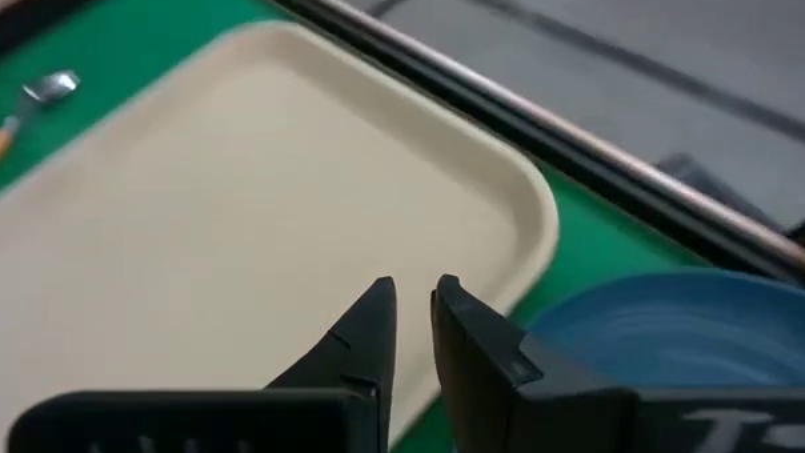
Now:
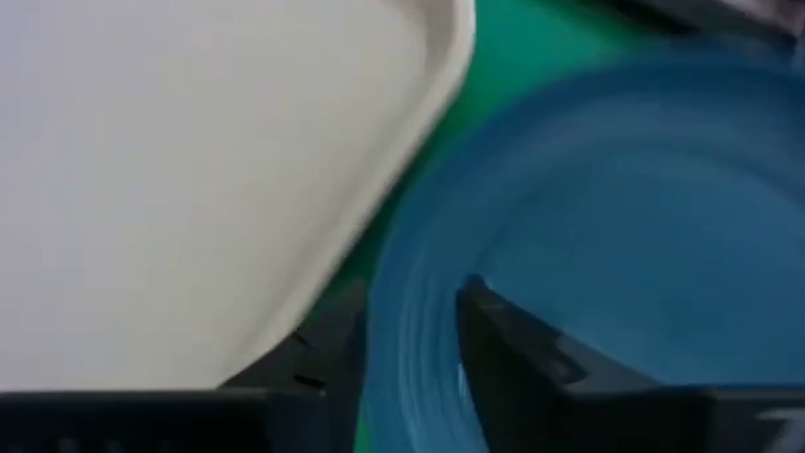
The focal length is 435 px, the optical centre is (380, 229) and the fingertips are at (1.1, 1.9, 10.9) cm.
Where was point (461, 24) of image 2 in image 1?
[547, 221]
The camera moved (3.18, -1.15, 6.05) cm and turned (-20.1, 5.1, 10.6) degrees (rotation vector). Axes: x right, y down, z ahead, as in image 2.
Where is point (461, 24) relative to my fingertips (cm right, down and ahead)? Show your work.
Match in image 1: (547, 221)
Lens distortion: small
Corrected for the turn = (547, 221) rotated by (20.1, -5.1, -10.6) degrees = (496, 34)
Parallax in x = 496 - 461 = 35 px
Pixels from centre = 496 - 380 = 116 px
Depth = (focal length * move right - pixels from centre * move ahead) / parallax = (435 * 3.18 - 116 * 6.05) / 35 = (1383.3 - 701.8) / 35 = 681.5 / 35 = 19.5 cm
Right of the camera = (x - centre x) * depth / focal length = (461 - 380) * 19.5 / 435 = 3.6 cm
Down from the camera = (y - centre y) * depth / focal length = (24 - 229) * 19.5 / 435 = -9.2 cm
Offset = (right, down, depth) - fingertips = (3.6, -9.2, 19.5) - (1.1, 1.9, 10.9) = (2.5, -11.1, 8.6) cm
Between the fingers? no
